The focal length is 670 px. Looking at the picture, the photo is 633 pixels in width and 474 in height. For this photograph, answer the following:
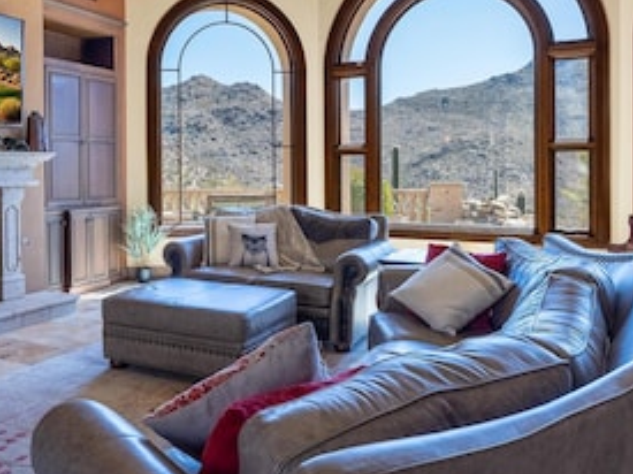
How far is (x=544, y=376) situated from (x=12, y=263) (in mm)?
4576

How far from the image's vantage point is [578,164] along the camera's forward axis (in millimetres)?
6452

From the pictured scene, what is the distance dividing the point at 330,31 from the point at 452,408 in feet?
20.1

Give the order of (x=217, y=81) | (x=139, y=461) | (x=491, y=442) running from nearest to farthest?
(x=491, y=442)
(x=139, y=461)
(x=217, y=81)

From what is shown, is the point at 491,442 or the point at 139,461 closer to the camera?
the point at 491,442

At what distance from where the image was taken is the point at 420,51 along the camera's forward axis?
6.86 m

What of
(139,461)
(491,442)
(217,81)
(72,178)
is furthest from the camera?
(217,81)

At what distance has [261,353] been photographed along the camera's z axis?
168cm

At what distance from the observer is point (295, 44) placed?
22.7 ft

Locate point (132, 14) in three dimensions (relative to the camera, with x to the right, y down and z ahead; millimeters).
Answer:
(-1933, -2329, 6619)

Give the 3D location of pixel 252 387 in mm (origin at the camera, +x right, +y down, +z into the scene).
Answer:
(-164, 348, 1625)

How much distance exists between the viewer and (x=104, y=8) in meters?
6.27

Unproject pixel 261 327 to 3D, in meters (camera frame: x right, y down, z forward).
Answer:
(-0.34, 0.50, 3.87)

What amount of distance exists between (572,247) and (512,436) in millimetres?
2699

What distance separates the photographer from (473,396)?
51.9 inches

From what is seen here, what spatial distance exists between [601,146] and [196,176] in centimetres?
389

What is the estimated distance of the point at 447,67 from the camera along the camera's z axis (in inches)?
271

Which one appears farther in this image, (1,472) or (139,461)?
(1,472)

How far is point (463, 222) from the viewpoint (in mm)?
7023

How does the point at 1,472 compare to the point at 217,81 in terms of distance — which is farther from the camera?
the point at 217,81

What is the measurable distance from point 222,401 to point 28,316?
3.80m

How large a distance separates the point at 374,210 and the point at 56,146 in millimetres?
3199

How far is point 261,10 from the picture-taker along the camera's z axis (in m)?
6.87
